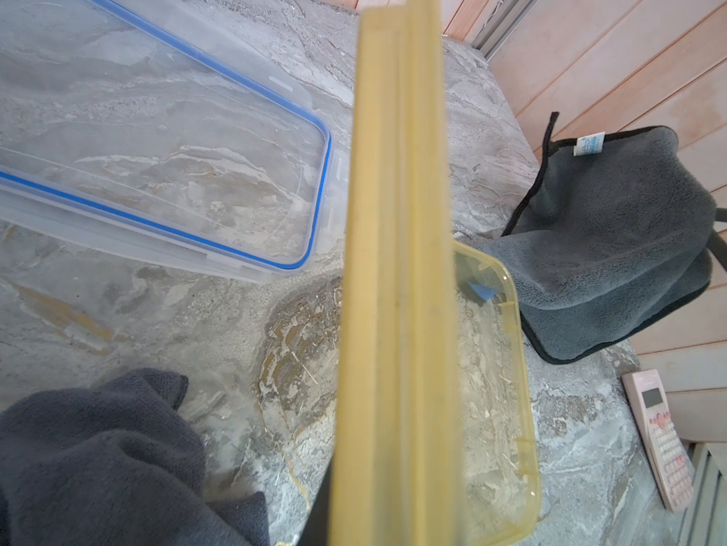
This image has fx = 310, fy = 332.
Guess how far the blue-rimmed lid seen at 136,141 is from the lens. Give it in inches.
8.2 in or so.
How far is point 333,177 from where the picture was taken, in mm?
Approximately 276 mm.
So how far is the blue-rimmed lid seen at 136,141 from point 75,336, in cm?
Best guess: 12.0 cm.
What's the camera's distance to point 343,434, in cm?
I'd say 5.4 cm.
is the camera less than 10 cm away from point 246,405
no
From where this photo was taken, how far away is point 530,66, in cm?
51.2 cm, roughly.
